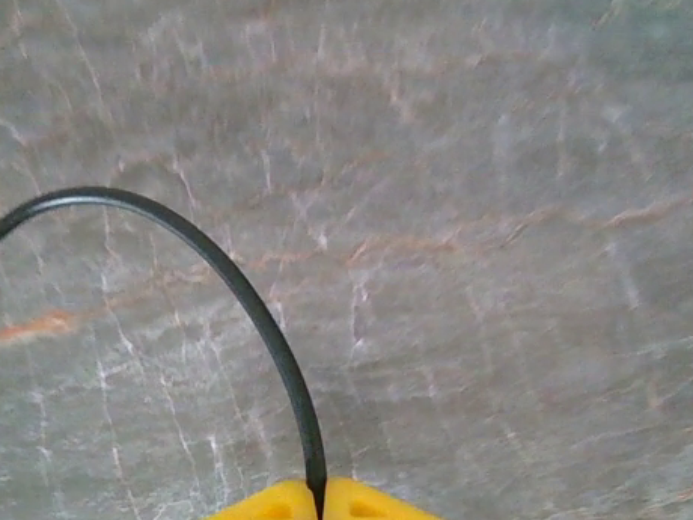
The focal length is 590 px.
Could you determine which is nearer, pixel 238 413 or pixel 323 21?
pixel 238 413

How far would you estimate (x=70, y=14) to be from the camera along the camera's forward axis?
0.18 meters

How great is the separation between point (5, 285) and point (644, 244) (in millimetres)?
184

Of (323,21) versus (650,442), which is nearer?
(650,442)

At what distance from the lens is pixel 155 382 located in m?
0.16

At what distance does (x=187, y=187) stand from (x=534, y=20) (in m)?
0.12

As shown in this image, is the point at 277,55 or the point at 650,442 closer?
the point at 650,442

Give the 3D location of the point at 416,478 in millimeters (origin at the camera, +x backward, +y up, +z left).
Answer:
(-157, -59, -19)

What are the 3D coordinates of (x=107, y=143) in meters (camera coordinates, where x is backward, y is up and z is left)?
(-0.175, 0.035, 0.072)

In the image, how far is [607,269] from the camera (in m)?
0.17

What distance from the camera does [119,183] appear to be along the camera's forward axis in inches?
6.79

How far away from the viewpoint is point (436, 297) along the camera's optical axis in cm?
16.8

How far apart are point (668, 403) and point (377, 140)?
11.0 centimetres

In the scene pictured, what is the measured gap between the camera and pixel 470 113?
18.0cm

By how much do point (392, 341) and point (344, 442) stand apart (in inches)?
1.21

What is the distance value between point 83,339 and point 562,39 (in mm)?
168

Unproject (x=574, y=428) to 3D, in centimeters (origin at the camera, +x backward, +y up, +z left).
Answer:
(-16.1, -4.6, -6.2)

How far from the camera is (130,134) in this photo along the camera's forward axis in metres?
0.18

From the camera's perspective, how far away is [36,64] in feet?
0.59

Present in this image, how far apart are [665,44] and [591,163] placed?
4.6 centimetres

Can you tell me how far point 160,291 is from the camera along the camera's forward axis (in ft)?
0.54
